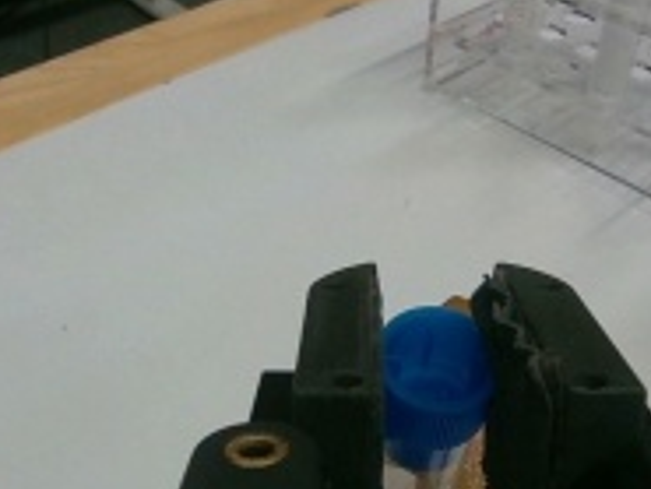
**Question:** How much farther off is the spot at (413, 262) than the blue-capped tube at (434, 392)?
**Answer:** 20.5 centimetres

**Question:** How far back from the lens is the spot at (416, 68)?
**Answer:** 40.2 centimetres

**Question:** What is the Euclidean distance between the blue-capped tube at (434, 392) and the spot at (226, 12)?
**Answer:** 44.8 centimetres

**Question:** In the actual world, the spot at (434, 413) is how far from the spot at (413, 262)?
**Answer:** 20.7 centimetres

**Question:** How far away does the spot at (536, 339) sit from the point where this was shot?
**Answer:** 7.9 centimetres

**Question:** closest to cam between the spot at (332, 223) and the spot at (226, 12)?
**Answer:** the spot at (332, 223)

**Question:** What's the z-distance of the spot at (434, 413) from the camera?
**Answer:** 8.4 centimetres

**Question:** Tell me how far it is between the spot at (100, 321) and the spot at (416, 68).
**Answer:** 21.8 centimetres

